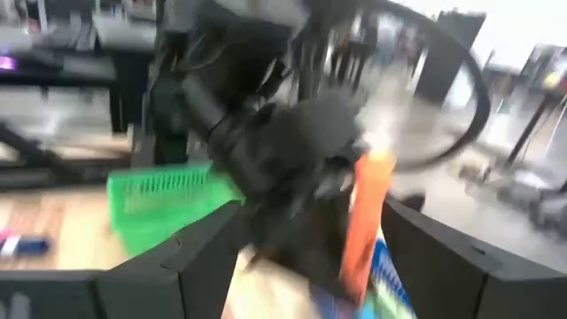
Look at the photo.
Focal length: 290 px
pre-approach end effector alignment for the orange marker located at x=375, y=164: 3.6cm to the right; 0.2cm up
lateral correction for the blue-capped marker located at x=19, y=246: 29.7cm to the left
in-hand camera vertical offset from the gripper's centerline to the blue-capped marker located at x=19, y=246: 13.9cm down
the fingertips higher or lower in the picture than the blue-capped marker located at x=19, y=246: higher
